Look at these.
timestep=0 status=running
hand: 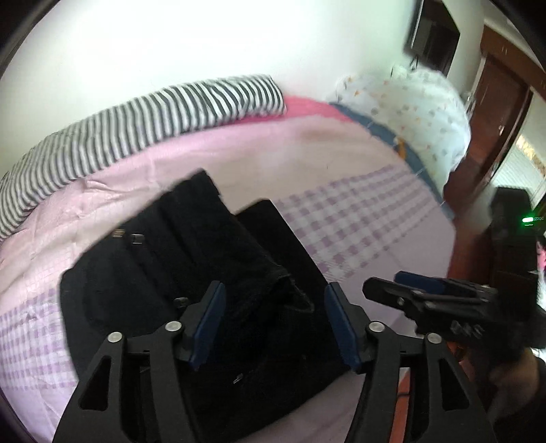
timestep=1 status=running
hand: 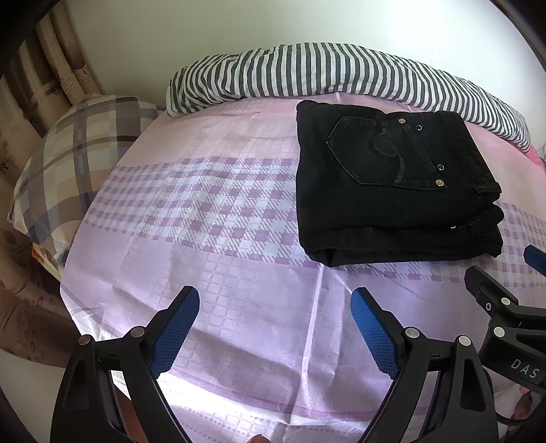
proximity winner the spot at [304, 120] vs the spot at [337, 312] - The spot at [337, 312].
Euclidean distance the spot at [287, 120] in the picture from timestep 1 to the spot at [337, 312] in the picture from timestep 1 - 13 inches.
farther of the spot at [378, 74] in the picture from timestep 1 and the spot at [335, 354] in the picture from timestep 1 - The spot at [378, 74] in the picture from timestep 1.
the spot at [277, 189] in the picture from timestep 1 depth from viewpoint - 10 inches.
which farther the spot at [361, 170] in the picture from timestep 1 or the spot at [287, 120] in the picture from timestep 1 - The spot at [287, 120] in the picture from timestep 1.
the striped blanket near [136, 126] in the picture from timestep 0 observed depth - 12 inches.
